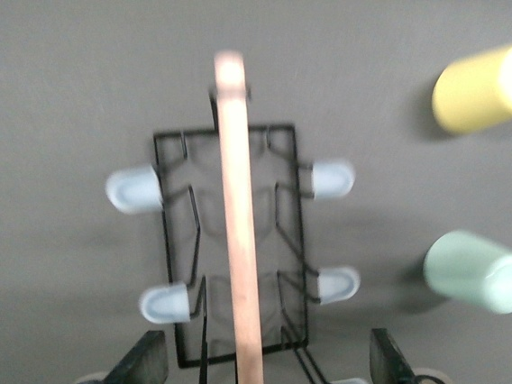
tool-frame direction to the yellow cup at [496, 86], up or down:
up
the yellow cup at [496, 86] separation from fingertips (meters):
0.291
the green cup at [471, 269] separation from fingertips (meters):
0.248
